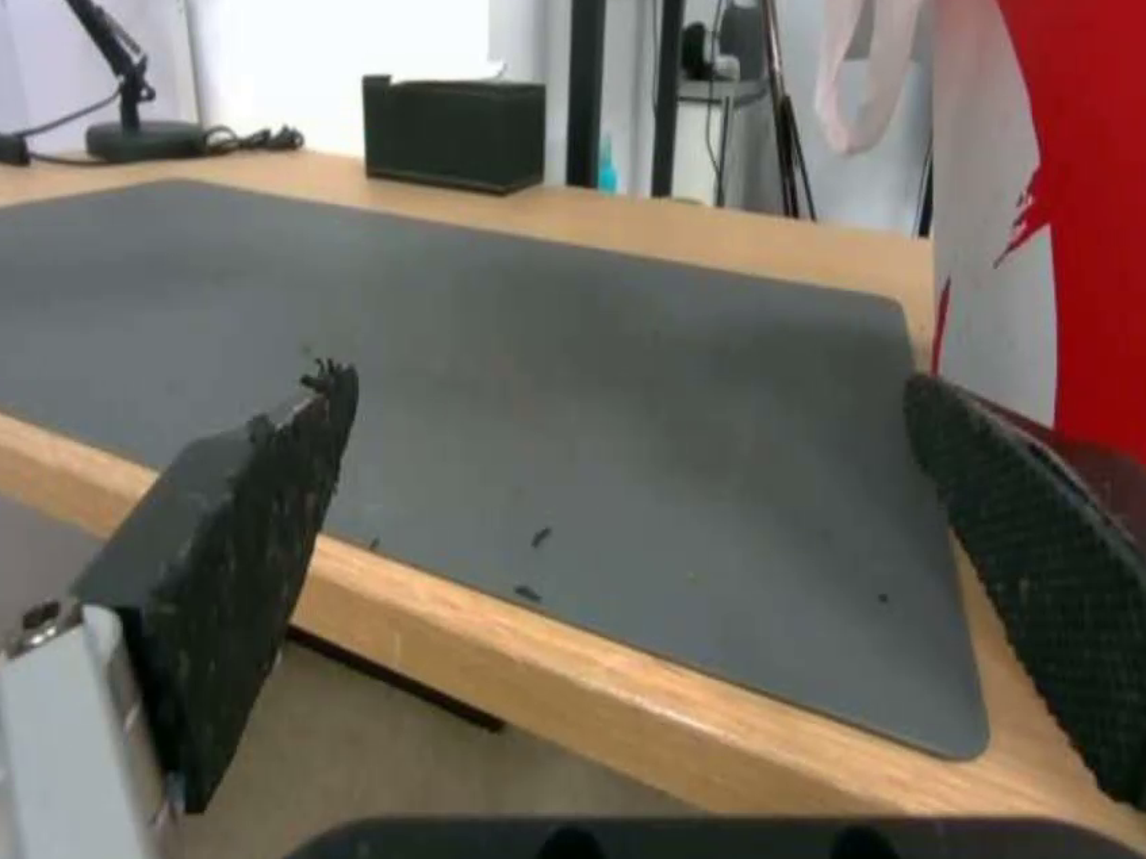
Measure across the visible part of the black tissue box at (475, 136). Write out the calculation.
Physical size: about 23.1 cm
Edge pixels: (364, 132), (544, 139)
Apparent size = sqrt((544 - 364)^2 + (139 - 132)^2) = 180 px
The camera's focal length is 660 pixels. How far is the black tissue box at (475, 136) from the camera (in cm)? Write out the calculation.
Distance = focal length * physical size / apparent size = 660 * 23.1 / 180 = 84.7 cm
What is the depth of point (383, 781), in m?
1.20
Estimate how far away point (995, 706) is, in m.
0.21
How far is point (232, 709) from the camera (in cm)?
9.0
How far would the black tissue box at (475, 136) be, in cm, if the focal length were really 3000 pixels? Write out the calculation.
Distance = focal length * physical size / apparent size = 3000 * 23.1 / 180 = 385.0 cm
